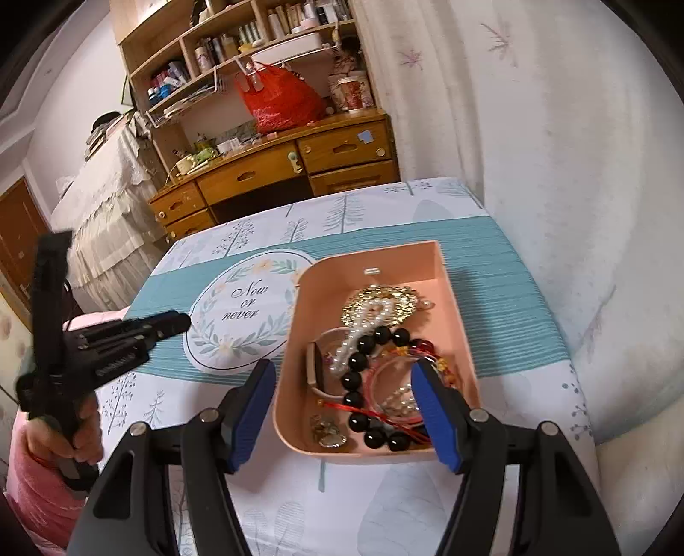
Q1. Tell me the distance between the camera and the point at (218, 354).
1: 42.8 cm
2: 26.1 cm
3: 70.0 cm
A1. 2

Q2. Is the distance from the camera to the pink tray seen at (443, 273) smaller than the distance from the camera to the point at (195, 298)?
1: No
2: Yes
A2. 2

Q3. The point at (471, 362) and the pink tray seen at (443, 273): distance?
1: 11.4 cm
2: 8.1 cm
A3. 2

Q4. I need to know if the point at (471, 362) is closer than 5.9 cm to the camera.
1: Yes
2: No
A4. 2

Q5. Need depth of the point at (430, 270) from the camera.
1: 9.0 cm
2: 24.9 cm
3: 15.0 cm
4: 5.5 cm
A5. 2

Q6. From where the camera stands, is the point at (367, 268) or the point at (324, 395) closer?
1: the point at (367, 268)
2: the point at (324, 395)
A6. 2

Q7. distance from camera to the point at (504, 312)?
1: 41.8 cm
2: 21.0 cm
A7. 2

